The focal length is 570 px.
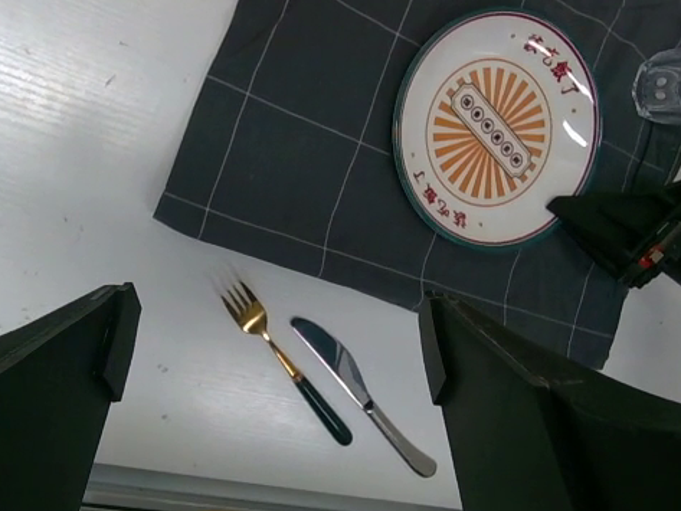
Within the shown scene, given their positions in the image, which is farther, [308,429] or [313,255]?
[308,429]

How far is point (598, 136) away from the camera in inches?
20.45

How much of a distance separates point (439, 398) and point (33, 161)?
32.3 cm

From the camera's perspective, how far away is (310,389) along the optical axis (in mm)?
476

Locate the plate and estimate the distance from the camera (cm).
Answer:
(497, 125), 49.5 cm

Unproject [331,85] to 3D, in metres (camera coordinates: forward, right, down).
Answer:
(0.426, -0.007, -0.129)

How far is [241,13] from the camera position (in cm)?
38.7

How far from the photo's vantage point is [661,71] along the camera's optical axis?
1.749ft

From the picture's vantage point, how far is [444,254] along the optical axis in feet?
1.63

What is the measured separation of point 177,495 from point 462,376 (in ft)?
1.32

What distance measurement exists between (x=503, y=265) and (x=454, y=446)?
1.379 feet

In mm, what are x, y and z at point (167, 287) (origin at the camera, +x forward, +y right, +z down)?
(410, -128, 23)

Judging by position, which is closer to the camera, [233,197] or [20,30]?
[20,30]

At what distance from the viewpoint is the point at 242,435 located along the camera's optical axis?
0.46 meters

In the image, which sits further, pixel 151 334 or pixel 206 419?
pixel 206 419

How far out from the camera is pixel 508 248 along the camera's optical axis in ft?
1.68

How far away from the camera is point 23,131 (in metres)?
0.35

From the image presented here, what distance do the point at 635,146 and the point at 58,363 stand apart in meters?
0.59
